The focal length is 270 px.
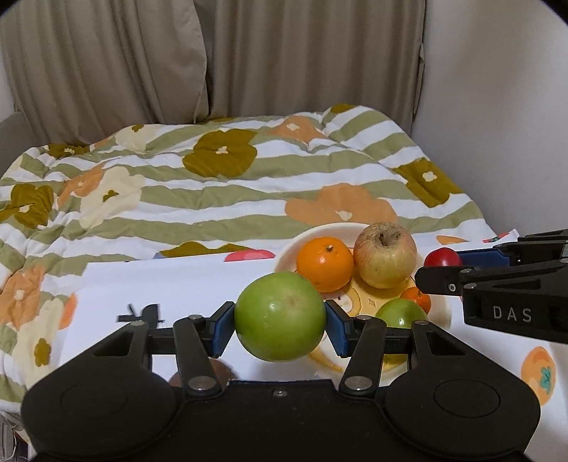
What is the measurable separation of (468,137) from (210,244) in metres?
1.047

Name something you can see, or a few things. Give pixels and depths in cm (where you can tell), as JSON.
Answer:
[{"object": "brown kiwi", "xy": [220, 373]}, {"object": "cream bowl", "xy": [289, 251], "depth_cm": 28.8}, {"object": "large green apple", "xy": [280, 316], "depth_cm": 12.0}, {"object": "small orange", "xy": [419, 299]}]

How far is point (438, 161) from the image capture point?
3.434 feet

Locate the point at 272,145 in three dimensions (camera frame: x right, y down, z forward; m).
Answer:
(-0.024, -0.314, 0.778)

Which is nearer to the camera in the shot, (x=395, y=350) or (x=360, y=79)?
(x=395, y=350)

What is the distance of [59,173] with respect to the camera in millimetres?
781

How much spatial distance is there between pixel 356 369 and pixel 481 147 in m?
1.104

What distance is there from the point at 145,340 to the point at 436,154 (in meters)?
1.342

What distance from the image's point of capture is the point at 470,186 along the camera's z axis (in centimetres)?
86.5

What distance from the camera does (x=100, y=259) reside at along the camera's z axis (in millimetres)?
564

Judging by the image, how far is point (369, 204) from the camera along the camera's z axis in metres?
0.658

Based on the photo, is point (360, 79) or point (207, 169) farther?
point (360, 79)

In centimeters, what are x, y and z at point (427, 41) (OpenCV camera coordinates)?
(70.9, -98.2, 82.6)

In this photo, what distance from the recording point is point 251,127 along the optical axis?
39.77 inches

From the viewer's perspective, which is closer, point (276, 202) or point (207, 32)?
point (276, 202)

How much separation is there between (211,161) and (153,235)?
325 mm

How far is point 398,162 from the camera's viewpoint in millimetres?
842

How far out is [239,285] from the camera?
299 mm
